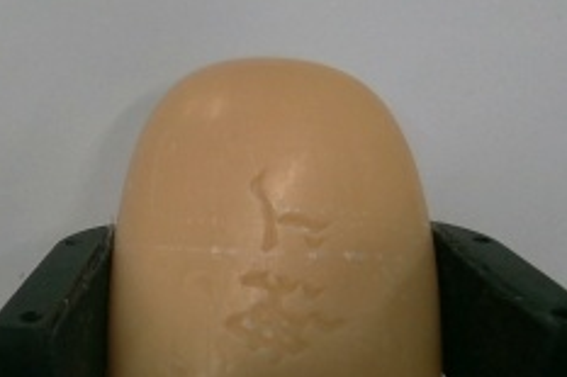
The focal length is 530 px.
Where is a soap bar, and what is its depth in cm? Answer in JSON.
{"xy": [276, 368], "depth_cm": 7.2}
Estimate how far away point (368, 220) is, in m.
0.080
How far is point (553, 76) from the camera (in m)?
0.126
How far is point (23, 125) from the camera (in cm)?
12.0
